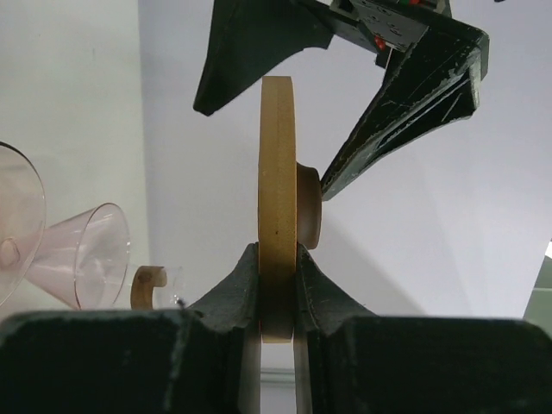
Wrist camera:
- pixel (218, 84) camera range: 18.6 centimeters
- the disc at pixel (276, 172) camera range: 10.8 centimeters
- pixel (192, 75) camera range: 65.6 centimeters
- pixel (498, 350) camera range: 3.0 centimeters
